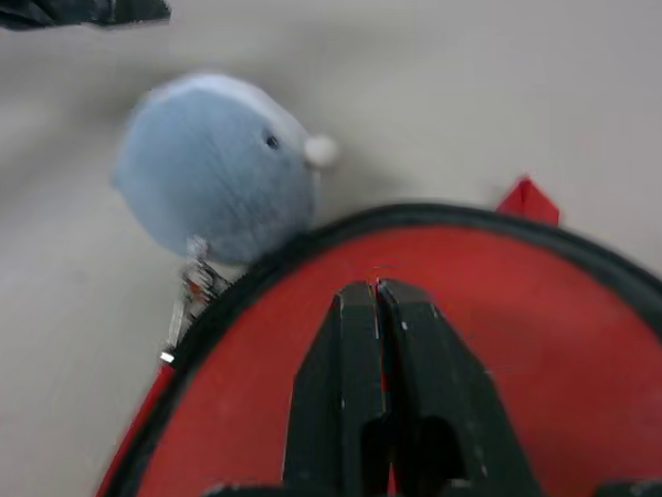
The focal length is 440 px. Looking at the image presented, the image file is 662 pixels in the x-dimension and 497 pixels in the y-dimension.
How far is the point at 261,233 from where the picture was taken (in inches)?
6.29

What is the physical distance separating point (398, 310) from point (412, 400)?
1.9 centimetres

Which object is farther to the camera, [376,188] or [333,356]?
[376,188]

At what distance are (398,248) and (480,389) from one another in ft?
0.285

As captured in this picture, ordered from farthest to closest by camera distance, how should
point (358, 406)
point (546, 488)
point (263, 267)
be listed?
point (263, 267) > point (546, 488) > point (358, 406)

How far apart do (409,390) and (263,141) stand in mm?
106

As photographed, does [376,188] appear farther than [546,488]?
Yes

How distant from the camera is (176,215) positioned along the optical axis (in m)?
0.159

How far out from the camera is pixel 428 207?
161mm

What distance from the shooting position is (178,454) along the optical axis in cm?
13.2

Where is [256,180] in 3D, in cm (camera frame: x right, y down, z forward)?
(-2.6, -2.4, 15.2)

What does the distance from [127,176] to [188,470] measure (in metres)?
0.103

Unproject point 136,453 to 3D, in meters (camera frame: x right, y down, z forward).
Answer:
(-0.061, 0.064, 0.135)

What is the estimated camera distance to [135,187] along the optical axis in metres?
0.159

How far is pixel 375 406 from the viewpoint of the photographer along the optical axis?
0.062 metres

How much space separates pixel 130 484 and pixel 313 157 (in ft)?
0.401

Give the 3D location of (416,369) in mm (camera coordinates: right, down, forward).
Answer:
(13, 19, 69)

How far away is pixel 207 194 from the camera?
154 millimetres

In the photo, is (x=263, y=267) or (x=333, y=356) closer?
(x=333, y=356)

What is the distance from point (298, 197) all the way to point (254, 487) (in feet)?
0.383

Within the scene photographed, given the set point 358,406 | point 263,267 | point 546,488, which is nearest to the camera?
point 358,406

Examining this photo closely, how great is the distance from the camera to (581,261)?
13.9 cm

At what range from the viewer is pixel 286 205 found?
0.520 feet
